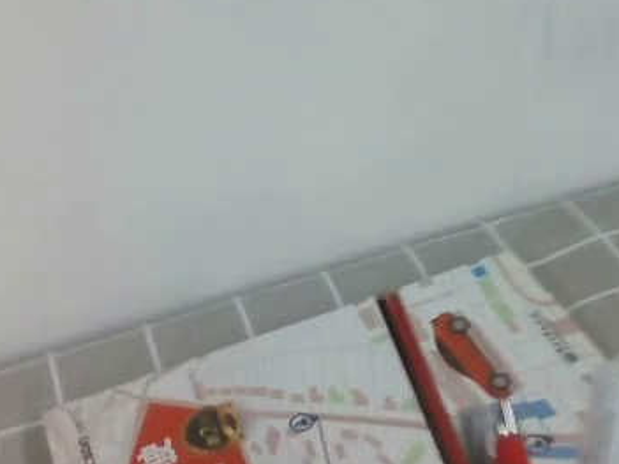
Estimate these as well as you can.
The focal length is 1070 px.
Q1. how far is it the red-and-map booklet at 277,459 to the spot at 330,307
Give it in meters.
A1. 0.105 meters

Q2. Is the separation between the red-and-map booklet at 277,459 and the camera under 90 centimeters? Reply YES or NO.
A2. YES

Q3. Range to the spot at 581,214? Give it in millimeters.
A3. 603 millimeters

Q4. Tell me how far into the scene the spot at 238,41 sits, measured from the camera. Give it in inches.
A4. 18.7 inches

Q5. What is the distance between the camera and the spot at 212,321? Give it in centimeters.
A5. 56.2 centimeters

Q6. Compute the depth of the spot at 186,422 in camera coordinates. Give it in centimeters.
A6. 49.9 centimeters

